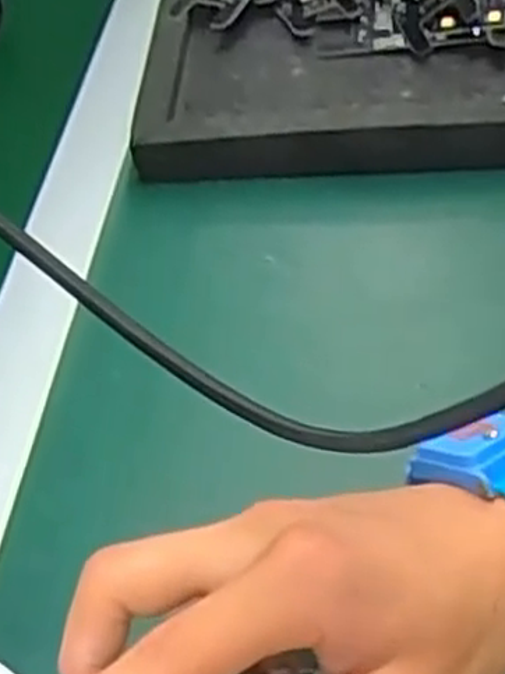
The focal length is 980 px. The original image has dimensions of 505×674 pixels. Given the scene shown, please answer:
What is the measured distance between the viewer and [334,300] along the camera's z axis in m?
0.435

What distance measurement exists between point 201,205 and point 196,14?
5.63 inches

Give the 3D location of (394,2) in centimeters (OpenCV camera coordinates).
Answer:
(7.7, -18.0, 56.0)

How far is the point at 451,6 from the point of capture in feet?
1.776

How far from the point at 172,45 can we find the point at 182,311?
0.600 ft

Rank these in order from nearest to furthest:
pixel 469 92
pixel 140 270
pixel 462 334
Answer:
1. pixel 462 334
2. pixel 140 270
3. pixel 469 92

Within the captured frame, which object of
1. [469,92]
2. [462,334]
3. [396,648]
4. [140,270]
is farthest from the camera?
[469,92]

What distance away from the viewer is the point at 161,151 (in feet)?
1.633

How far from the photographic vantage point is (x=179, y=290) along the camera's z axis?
1.504 ft

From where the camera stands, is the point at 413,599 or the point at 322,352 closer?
the point at 413,599

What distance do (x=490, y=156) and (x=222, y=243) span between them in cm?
13.6

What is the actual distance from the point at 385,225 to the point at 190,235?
95mm

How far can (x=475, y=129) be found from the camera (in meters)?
0.480

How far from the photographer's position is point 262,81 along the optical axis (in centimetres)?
54.8

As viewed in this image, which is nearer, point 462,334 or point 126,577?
point 126,577

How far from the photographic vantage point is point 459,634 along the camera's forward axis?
0.254 metres

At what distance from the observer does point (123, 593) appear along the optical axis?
26.2cm

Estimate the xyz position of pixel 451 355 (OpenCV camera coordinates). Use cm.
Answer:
(8.2, 0.8, 40.8)

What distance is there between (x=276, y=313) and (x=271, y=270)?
0.026 meters

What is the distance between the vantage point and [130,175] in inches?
19.96

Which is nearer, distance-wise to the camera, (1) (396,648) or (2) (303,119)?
(1) (396,648)

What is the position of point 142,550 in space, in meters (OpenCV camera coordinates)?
(-0.030, 0.059, 0.267)

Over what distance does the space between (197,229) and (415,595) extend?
27.6cm
